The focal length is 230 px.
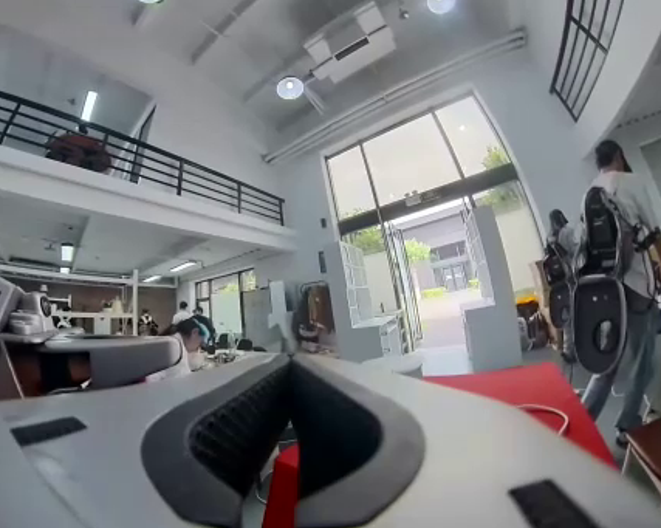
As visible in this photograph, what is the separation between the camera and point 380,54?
278.2 centimetres

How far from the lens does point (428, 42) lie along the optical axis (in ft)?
9.305

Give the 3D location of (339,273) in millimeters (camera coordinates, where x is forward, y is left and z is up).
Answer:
(2810, -112, -112)

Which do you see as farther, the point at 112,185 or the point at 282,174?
the point at 282,174

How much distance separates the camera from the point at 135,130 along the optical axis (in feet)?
9.112

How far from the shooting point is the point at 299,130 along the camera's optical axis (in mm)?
4081

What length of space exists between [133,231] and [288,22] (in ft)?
12.433

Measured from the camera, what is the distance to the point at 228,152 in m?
3.386

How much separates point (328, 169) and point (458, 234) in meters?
2.614

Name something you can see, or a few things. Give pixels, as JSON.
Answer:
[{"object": "red table", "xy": [528, 389]}]

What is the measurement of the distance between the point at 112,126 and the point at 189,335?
443.8 centimetres

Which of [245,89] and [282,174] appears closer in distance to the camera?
[245,89]

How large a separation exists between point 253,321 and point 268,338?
498mm

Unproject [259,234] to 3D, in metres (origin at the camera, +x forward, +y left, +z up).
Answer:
(3.560, 1.126, 0.457)

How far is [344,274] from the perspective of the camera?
9.148 ft

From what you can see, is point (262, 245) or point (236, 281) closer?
point (262, 245)

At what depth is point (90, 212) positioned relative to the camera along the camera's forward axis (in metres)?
1.600

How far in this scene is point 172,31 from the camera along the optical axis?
1.956 metres
